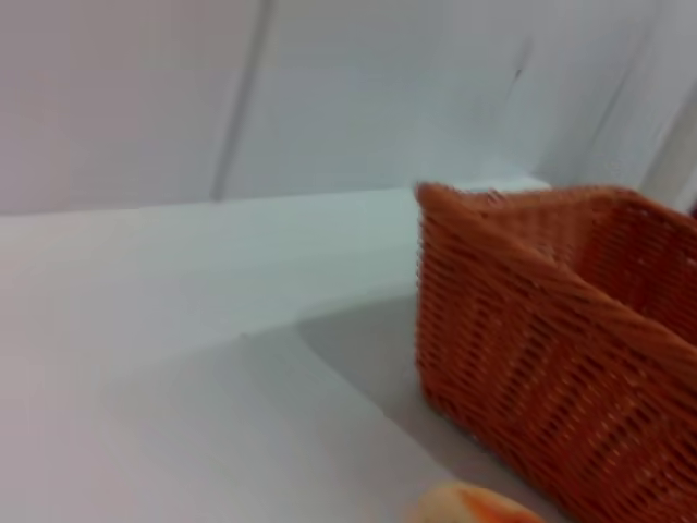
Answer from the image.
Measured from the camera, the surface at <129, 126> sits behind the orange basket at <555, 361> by 17.2 cm.
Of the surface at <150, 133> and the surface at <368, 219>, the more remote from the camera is the surface at <368, 219>.
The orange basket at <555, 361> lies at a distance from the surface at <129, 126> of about 37.5 cm.
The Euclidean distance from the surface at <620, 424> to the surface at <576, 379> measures 3.0 cm.
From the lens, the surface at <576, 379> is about 36.1 cm away.
